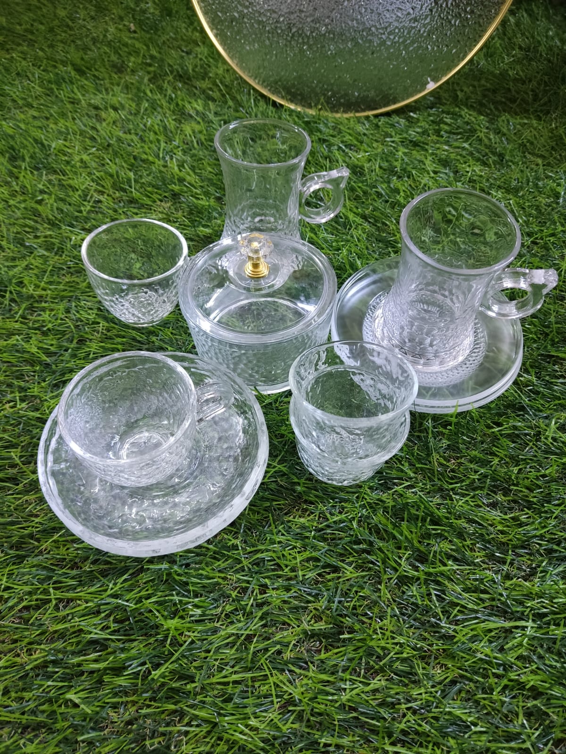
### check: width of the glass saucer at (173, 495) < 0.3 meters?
yes

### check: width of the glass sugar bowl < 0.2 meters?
yes

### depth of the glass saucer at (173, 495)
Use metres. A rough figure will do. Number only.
0.46

